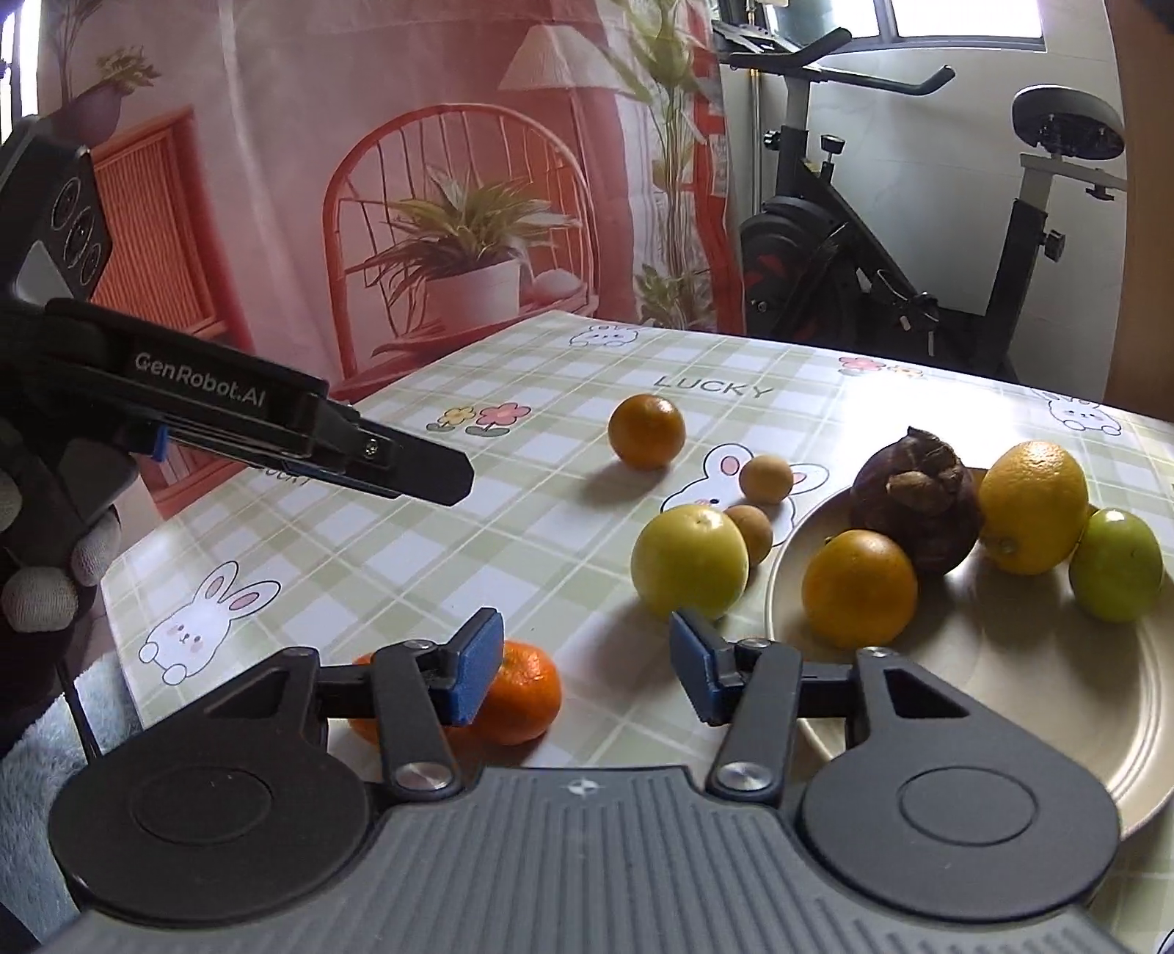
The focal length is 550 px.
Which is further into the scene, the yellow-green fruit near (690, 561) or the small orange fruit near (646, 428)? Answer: The small orange fruit.
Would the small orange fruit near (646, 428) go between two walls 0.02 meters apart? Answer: No.
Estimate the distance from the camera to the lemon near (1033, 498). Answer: 0.16 meters.
